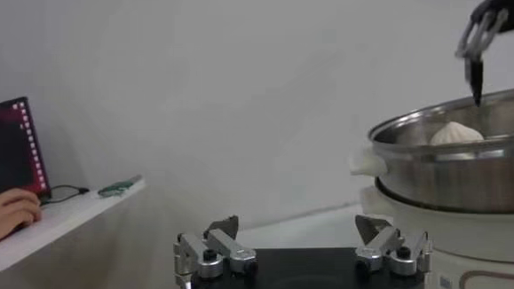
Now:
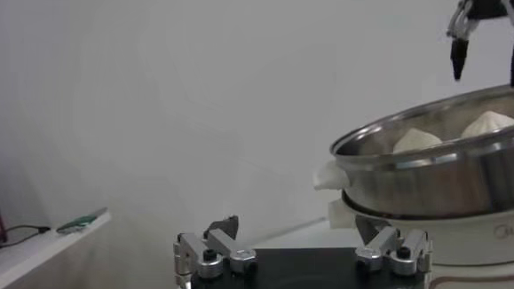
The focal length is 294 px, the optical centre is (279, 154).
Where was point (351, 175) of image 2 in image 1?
[389, 163]
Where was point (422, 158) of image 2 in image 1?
[464, 151]
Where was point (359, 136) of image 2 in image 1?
[399, 124]
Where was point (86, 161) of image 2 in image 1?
[124, 130]
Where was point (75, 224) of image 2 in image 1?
[115, 188]
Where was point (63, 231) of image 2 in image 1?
[103, 194]
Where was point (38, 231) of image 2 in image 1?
[79, 192]
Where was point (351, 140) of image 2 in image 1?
[390, 128]
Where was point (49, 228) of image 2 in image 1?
[88, 190]
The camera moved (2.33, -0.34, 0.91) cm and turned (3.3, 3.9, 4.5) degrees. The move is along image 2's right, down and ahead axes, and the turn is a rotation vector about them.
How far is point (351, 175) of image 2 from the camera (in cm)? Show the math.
Match in image 1: (389, 163)
Lens distortion: small
Corrected for the turn = (389, 163) rotated by (-3.3, -3.9, -4.5) degrees = (368, 172)
Parallax in x = 368 − 351 = 17 px
Pixels from centre = 368 − 279 = 89 px
Depth = (focal length × move right − pixels from centre × move ahead) / parallax = (294 × 2.33 − 89 × 0.91) / 17 = (685.02 − 80.99) / 17 = 604.03 / 17 = 35.5 cm
